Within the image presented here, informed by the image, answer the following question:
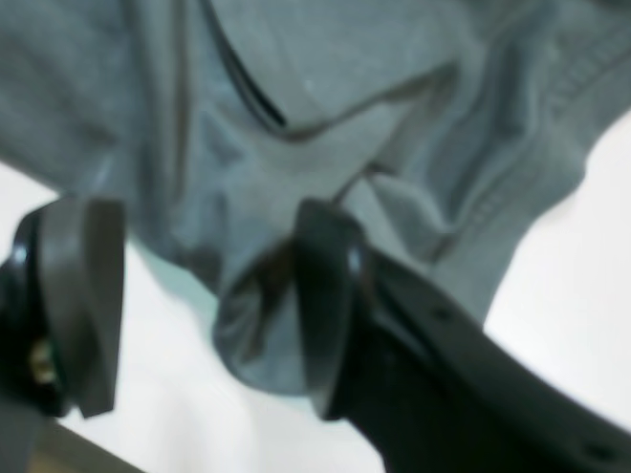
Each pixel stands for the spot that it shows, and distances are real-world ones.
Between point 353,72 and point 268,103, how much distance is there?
31mm

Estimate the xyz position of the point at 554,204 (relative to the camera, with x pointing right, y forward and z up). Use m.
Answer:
(0.082, 0.208, 0.010)

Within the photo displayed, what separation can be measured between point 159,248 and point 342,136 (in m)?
0.073

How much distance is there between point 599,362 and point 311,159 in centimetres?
14.5

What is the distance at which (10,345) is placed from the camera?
76 millimetres

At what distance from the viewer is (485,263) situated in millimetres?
205

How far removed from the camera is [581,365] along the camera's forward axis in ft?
0.754

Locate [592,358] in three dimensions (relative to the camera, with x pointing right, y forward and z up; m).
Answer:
(0.107, 0.230, -0.049)

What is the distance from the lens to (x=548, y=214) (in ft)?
0.719

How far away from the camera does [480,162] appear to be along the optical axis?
7.63 inches

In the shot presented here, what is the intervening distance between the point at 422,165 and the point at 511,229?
4.0 centimetres

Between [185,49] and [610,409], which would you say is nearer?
[185,49]

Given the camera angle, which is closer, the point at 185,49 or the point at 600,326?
the point at 185,49

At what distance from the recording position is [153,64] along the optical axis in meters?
0.161

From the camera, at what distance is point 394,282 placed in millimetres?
91

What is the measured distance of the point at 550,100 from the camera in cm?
19.8

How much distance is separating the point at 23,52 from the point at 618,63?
7.98 inches

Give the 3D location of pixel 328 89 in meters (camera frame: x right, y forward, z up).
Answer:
(0.003, 0.182, 0.048)

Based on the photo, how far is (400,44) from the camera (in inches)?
7.46

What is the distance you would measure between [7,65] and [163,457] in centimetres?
15.5
